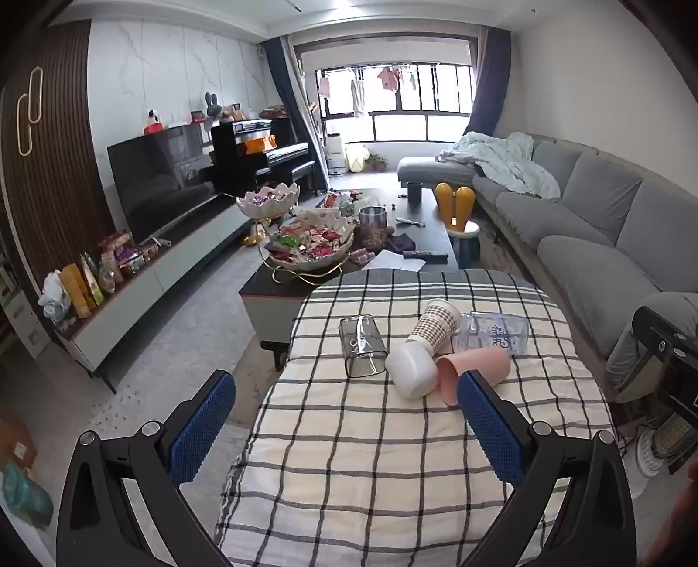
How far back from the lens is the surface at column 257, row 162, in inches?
~83.5 in
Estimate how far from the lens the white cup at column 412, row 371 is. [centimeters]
~35.1 cm
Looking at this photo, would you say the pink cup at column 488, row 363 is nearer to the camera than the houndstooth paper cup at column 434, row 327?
Yes
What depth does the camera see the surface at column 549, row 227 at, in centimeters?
~106.0 cm
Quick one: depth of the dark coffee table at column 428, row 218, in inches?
~47.3 in
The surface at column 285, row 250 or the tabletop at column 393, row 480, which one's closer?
The tabletop at column 393, row 480
